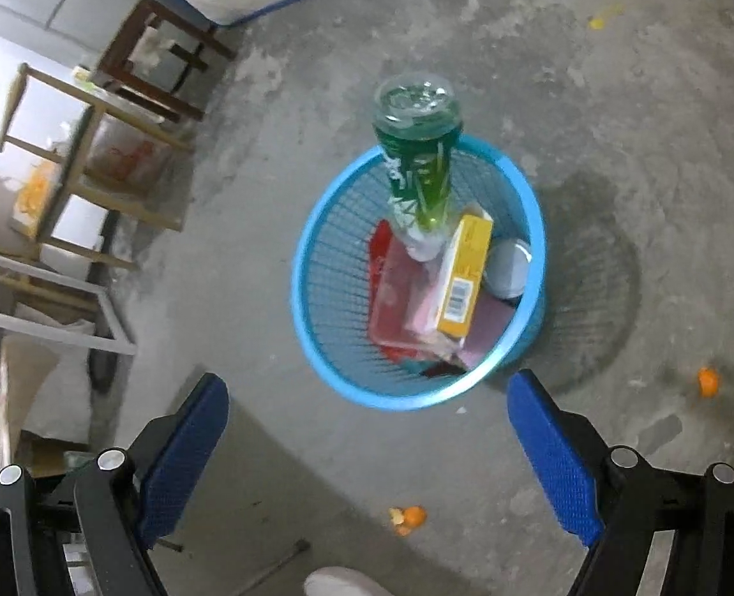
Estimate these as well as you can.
> Checking: how far is the spot at pixel (441, 318) from my camera right now? [cm] No need to be exact. Number only.
37
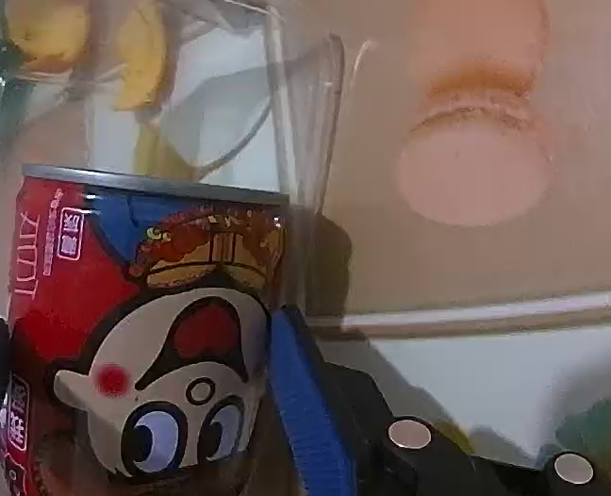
> Checking: how far is the spot at pixel (410, 182) from my camera right now? [cm] No need to be exact. Number only.
13
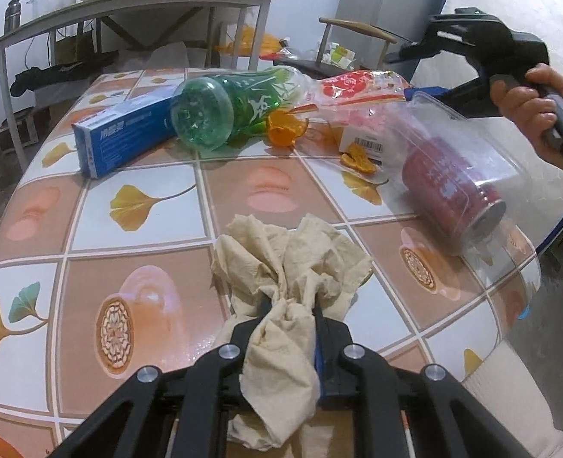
> Checking: how far is the spot at pixel (477, 378) from my camera right now? [cm] No need to be exact. Number only.
12
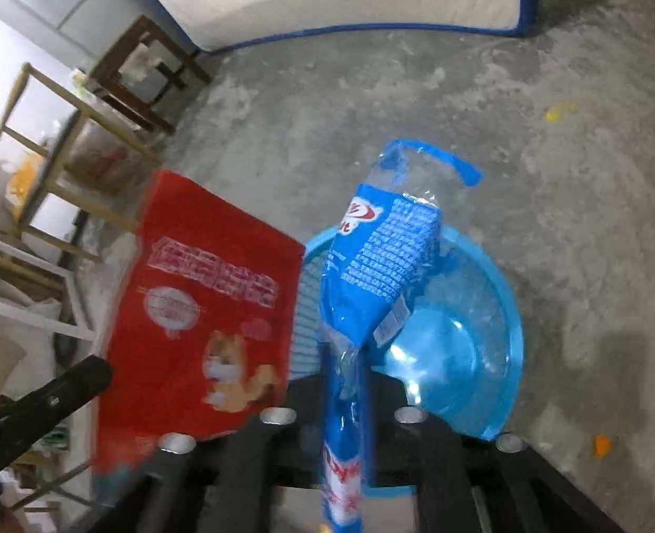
> Checking: how far is the spot at pixel (352, 96) from my camera right now? [cm] No need to be exact. Number only.
69
